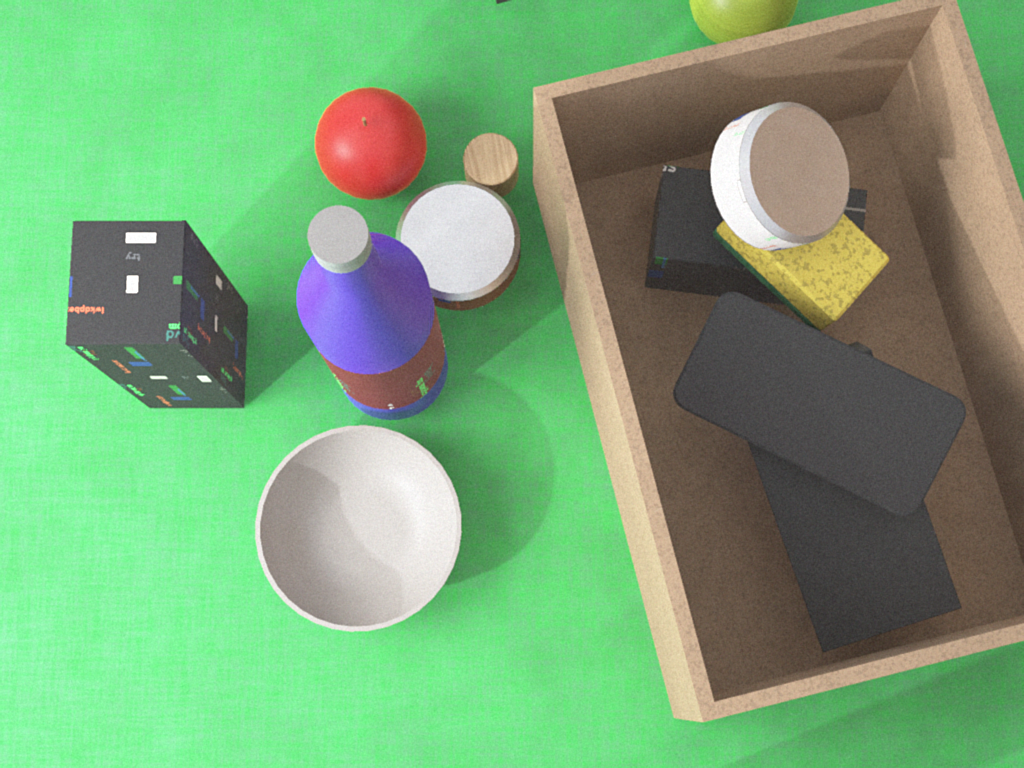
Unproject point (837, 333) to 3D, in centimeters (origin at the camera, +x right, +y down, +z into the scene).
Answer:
(22.4, -3.5, 103.4)

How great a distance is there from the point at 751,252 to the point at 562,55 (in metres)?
0.243

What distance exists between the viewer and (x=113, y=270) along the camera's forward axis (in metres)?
0.852

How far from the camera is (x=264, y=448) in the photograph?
3.365 ft

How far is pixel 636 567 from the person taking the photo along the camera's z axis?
38.99 inches

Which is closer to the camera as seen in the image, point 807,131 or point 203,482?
point 807,131

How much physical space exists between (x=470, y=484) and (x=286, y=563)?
0.134 m

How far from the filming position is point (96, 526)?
1.016 metres

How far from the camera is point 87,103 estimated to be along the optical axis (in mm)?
1079

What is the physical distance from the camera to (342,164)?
3.293 ft

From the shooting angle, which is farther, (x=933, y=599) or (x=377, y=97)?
(x=377, y=97)

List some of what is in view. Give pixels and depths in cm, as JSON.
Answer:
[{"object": "box", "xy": [156, 314], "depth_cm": 84.6}, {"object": "can", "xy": [780, 176], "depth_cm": 88.0}]

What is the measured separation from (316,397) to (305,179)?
15.8 centimetres

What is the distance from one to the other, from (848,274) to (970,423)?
16.6 centimetres

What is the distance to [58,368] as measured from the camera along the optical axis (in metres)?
1.039

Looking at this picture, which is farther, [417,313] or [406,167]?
[406,167]

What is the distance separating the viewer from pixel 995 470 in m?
1.009

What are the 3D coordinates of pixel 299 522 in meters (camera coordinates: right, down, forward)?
(-0.142, 0.093, 1.006)
